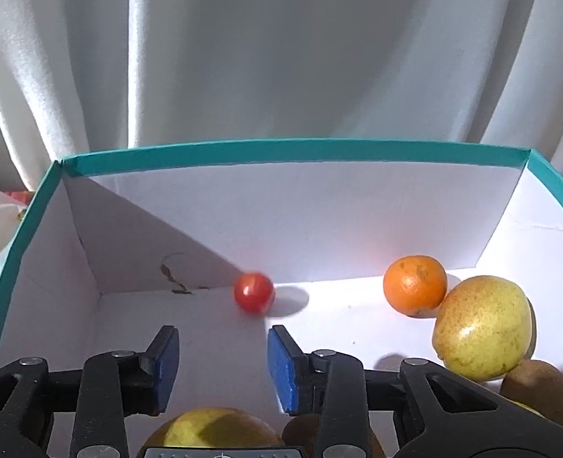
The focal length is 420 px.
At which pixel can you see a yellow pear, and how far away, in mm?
(482,326), 205 mm

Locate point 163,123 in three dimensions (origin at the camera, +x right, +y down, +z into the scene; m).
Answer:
(-0.086, -0.079, 0.294)

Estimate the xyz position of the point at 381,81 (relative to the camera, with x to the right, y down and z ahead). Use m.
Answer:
(0.088, -0.125, 0.334)

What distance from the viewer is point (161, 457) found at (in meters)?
0.058

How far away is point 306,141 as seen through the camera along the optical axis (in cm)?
20.7

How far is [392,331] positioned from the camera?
254mm

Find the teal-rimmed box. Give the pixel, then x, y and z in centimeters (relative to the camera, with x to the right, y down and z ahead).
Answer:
(292, 149), at (0.6, -4.0, 20.9)

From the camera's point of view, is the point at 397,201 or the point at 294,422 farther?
the point at 397,201

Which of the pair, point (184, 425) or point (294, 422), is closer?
point (184, 425)

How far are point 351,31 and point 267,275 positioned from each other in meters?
0.196

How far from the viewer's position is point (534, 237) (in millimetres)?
237

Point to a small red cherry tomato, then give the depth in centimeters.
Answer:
(253, 292), 24.6 centimeters

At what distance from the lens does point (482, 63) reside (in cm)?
32.3

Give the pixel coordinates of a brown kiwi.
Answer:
[542, 391]

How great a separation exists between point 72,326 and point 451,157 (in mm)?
230

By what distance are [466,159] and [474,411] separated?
18.6 centimetres

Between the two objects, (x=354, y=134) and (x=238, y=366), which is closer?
(x=238, y=366)

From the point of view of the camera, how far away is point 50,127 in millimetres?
268

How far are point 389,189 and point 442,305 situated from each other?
75 millimetres

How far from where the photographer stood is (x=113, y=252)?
233 millimetres

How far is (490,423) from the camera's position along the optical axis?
0.069m
